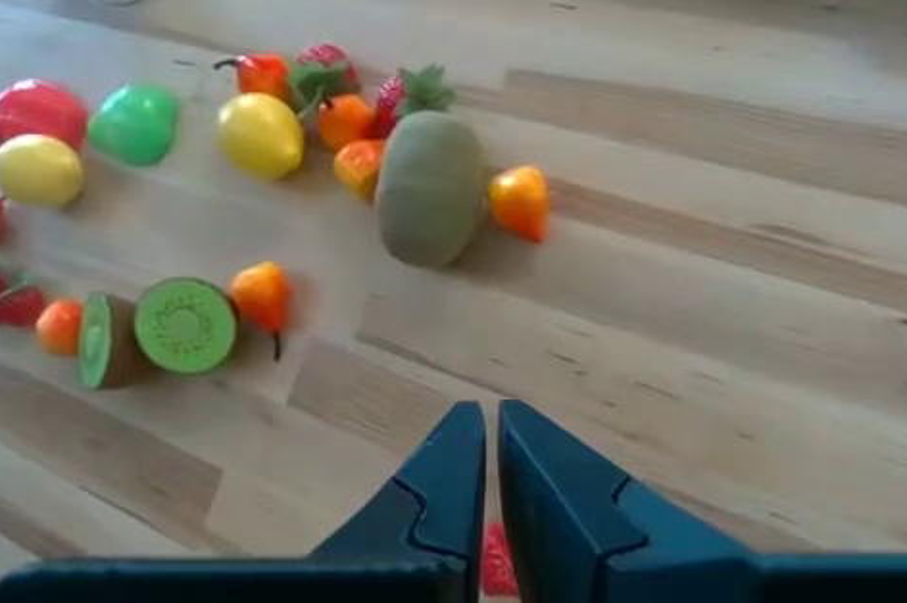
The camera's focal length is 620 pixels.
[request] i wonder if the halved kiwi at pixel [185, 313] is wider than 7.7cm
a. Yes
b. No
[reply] b. No
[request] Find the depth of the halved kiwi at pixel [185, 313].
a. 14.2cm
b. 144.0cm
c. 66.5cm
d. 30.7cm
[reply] d. 30.7cm
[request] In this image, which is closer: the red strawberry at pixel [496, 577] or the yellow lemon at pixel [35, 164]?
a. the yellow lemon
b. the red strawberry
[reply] b. the red strawberry
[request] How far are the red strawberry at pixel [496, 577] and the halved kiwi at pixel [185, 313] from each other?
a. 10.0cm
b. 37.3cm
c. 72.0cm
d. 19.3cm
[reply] d. 19.3cm
